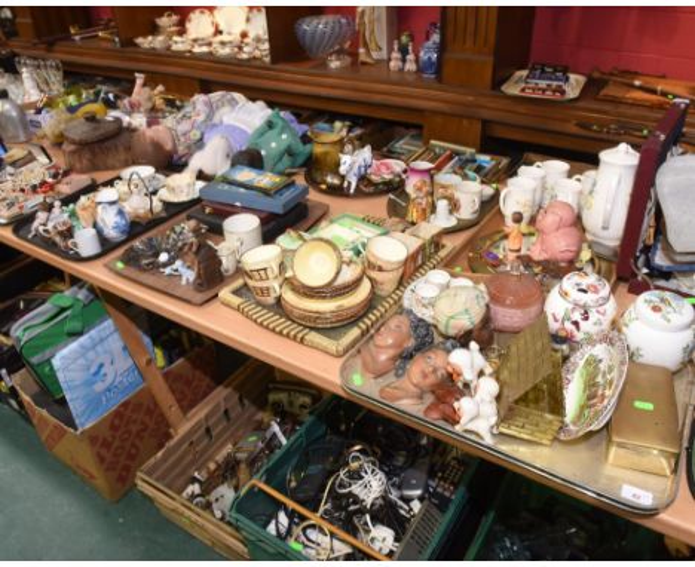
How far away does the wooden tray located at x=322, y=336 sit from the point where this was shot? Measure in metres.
Somewhere near 1.667 metres.
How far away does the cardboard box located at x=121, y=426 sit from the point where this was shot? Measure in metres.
Somewhere near 2.244 metres.
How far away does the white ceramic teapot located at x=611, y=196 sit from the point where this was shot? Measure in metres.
Somewhere near 1.741 metres.
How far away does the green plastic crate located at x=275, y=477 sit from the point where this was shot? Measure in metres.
Somewhere near 2.042 metres.
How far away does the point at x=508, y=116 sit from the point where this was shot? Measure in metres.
Somewhere near 2.329 metres.
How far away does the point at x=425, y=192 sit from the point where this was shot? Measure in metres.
Somewhere near 1.959 metres.
